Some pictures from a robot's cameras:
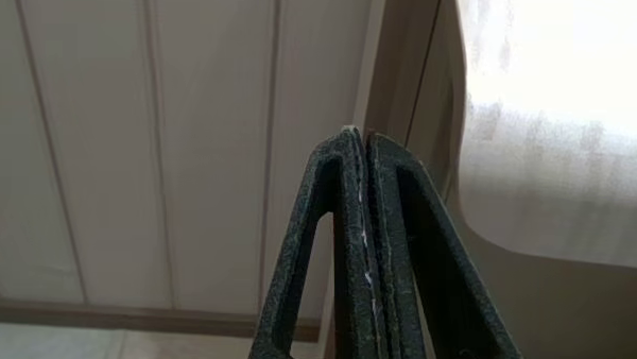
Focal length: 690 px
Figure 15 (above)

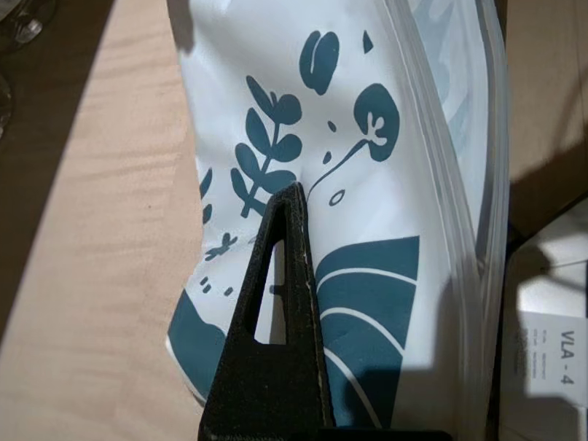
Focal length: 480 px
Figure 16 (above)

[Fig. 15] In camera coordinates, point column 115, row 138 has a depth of 34 inches.
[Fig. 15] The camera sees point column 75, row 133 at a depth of 33 inches.
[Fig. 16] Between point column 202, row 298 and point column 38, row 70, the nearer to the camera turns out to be point column 202, row 298.
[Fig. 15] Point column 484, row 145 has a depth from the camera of 10 inches.
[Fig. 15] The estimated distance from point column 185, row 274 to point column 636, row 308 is 25 inches.
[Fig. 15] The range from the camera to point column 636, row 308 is 36 inches.
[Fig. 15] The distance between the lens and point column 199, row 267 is 41 inches.
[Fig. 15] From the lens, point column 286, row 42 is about 29 inches away.
